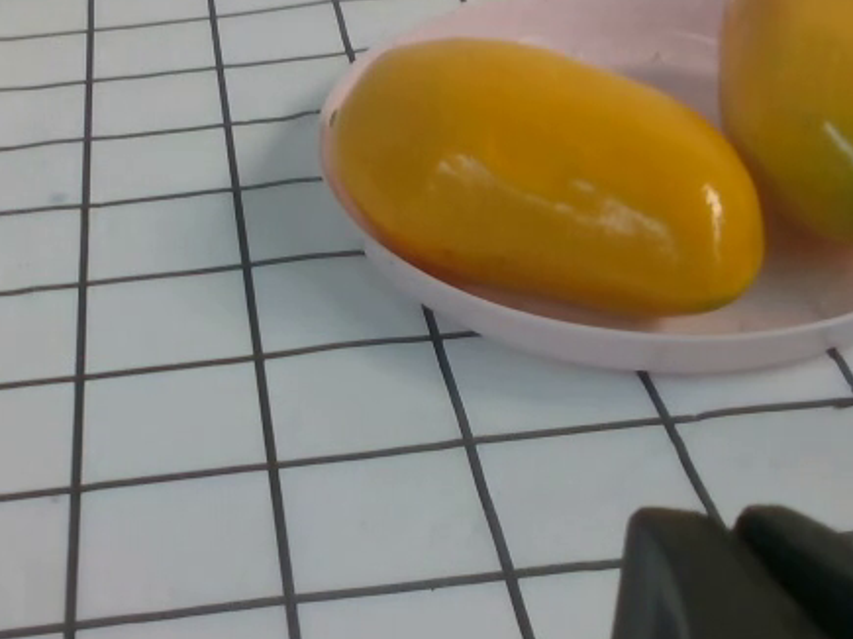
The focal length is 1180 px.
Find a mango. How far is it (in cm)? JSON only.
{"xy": [508, 165], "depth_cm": 29.1}
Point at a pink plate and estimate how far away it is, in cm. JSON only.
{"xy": [818, 296], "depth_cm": 31.1}
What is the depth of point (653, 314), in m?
0.290
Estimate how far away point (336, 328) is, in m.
0.321
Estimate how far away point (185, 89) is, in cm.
42.4
